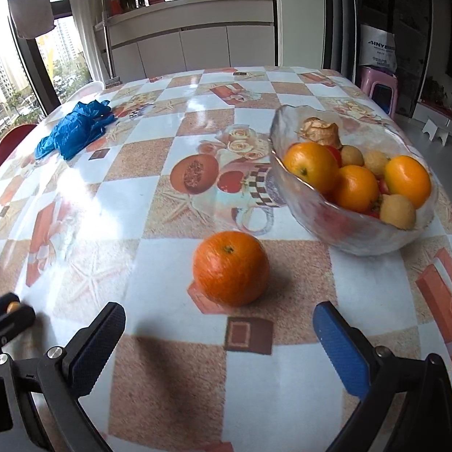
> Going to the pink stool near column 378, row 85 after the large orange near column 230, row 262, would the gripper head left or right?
Right
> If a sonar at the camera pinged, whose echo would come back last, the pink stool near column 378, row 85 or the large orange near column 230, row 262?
The pink stool
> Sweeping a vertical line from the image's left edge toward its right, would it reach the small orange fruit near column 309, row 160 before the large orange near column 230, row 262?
No
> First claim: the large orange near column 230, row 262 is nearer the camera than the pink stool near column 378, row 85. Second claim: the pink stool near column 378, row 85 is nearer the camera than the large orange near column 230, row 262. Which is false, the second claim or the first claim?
The second claim
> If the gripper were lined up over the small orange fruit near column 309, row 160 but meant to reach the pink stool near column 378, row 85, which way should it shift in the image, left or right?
Right
